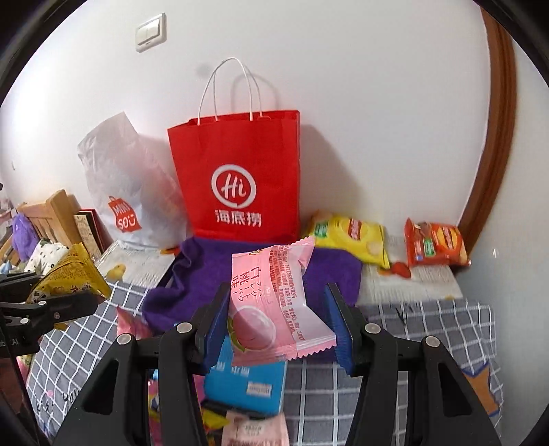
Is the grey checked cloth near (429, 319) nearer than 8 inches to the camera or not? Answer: No
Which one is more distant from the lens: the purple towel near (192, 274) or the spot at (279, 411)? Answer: The purple towel near (192, 274)
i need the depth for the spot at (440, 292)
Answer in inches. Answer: About 13.0 inches
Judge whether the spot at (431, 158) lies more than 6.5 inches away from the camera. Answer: Yes
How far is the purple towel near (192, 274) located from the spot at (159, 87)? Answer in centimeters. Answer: About 41.7 centimeters
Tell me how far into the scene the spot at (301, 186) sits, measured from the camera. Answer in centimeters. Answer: About 45.2 centimeters
